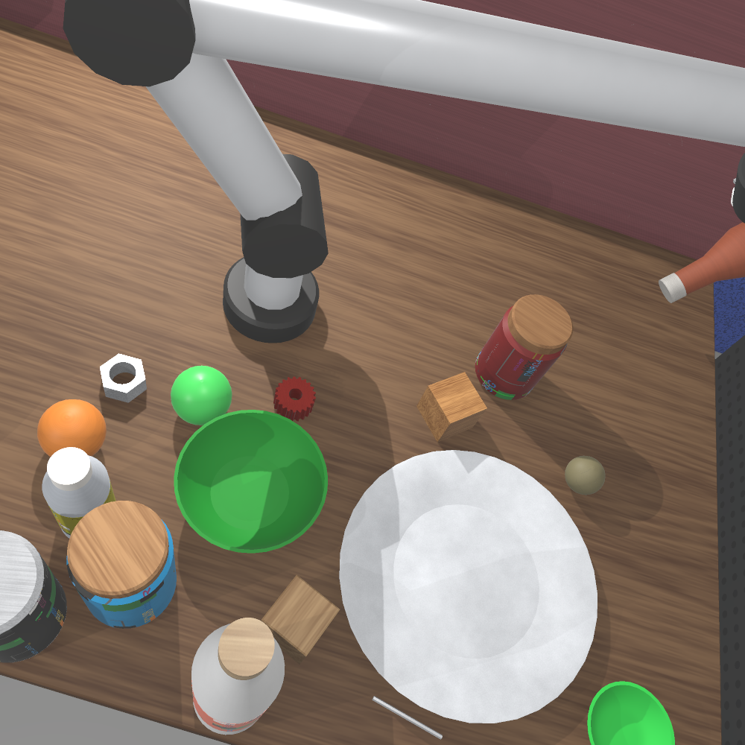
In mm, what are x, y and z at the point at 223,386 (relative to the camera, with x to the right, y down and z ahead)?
(-139, 13, 661)

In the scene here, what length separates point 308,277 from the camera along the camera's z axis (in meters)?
0.762

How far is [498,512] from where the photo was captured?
0.704m

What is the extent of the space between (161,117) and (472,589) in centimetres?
66.7

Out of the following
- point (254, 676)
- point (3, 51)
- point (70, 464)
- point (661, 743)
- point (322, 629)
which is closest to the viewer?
point (254, 676)

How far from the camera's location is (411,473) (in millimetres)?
695

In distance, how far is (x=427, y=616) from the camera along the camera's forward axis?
0.639m

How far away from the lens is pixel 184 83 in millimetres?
484

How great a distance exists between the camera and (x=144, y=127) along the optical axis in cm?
86.8

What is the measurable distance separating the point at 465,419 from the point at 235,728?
1.137 ft

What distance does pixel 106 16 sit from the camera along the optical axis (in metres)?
0.422

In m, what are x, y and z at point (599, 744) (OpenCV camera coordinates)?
(0.196, 0.322, 0.614)

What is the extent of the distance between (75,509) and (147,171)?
1.473 ft

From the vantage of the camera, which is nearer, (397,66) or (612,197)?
(397,66)

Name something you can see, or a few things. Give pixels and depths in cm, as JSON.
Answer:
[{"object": "cube", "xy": [451, 406], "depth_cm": 70.6}, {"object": "bottle", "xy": [236, 676], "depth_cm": 38.0}]

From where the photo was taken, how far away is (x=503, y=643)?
64.2cm

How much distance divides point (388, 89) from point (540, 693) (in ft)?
2.222

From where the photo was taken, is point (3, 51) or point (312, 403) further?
point (3, 51)
